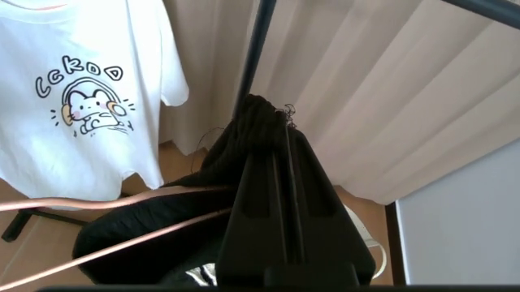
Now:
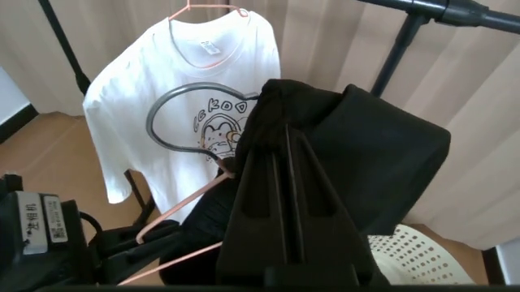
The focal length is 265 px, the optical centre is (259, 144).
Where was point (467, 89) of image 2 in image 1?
[373, 56]
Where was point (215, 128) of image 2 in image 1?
[88, 95]
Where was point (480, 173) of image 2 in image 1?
[385, 139]
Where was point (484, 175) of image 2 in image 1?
[388, 140]
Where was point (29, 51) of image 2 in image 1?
out of view
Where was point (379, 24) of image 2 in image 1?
out of view
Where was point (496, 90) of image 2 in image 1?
[398, 58]
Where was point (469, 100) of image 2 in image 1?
[375, 67]
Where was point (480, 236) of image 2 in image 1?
[386, 192]
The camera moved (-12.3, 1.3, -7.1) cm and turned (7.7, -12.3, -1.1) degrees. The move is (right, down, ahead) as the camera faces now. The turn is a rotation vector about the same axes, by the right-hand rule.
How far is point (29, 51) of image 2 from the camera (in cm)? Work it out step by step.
In image 1: out of view, so can't triangulate
Depth by eye ≈ 127.2 cm
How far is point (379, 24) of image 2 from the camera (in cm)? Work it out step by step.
In image 1: out of view, so can't triangulate
Depth by eye ≈ 70.8 cm
